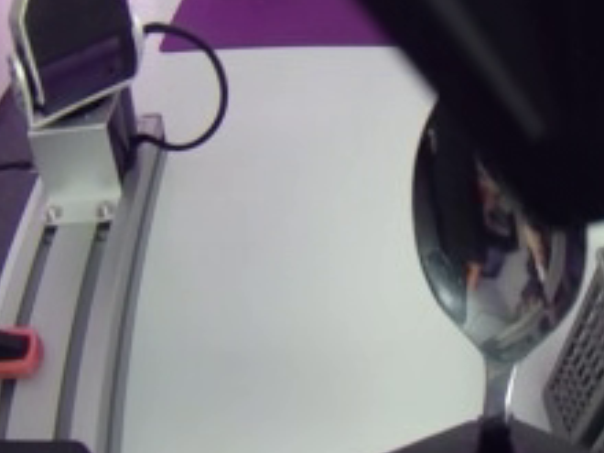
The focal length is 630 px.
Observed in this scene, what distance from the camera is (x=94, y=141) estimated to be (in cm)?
38.6

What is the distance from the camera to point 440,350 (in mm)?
365

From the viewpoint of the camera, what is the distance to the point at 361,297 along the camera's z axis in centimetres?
39.7

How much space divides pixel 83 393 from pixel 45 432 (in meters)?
0.030

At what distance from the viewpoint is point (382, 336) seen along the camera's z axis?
0.374m

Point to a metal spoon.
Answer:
(487, 251)

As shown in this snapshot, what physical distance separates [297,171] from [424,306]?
15.8cm

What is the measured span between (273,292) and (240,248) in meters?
0.046

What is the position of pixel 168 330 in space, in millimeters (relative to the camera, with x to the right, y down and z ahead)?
(-86, 63, 384)

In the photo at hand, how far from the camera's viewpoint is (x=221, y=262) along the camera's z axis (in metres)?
0.424

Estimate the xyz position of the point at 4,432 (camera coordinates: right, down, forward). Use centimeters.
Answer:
(-16.7, 10.1, 29.5)

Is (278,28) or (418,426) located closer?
(418,426)

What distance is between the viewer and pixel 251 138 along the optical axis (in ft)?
1.717

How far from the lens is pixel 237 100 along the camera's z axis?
56.8cm

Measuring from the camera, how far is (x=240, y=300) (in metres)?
0.399

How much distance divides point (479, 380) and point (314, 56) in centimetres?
39.1

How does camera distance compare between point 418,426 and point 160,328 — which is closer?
point 418,426

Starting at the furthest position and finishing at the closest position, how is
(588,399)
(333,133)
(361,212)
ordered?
(333,133), (361,212), (588,399)
